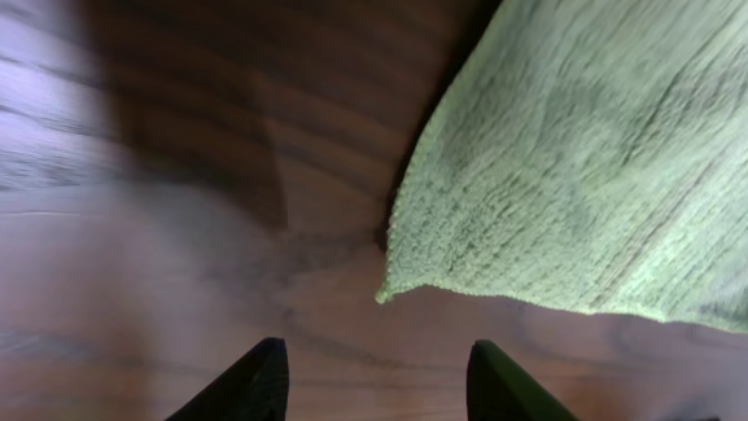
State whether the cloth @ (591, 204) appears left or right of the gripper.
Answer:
right
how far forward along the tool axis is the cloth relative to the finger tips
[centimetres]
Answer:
around 7 centimeters
